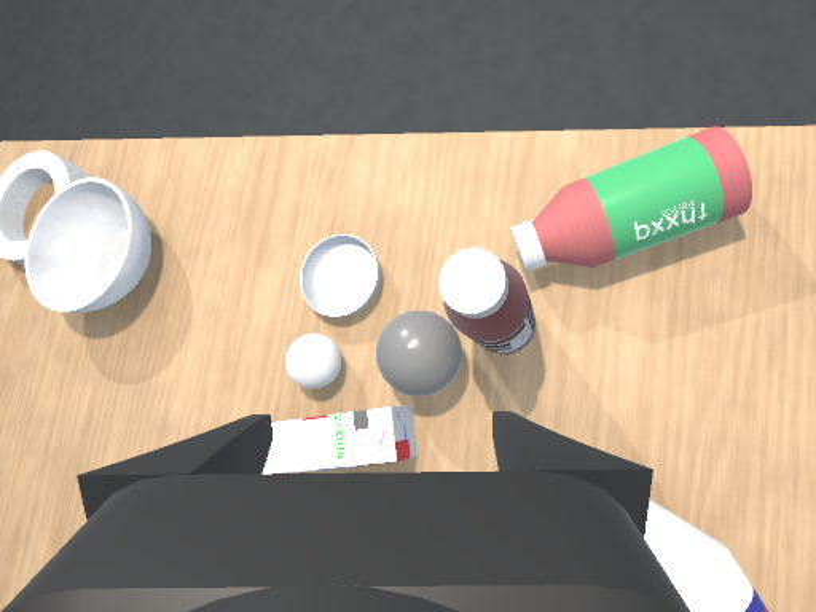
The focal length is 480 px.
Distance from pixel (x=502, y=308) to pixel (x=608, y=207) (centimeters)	10
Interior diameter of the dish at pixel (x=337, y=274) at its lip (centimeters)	6
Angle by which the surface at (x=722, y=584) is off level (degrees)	38
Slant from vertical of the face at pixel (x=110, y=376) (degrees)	90
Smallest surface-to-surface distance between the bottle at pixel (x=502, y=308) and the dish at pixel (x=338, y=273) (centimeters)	7
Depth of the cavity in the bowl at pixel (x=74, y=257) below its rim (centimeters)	5
